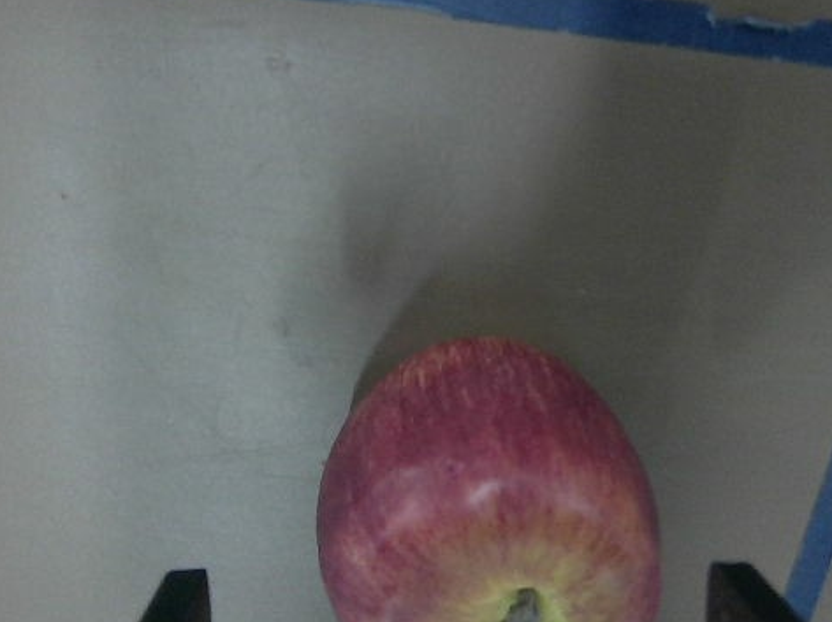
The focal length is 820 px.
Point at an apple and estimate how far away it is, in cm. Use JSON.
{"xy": [489, 520], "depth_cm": 15.3}
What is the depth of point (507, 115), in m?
0.189
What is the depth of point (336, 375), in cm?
21.3
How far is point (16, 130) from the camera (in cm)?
19.5
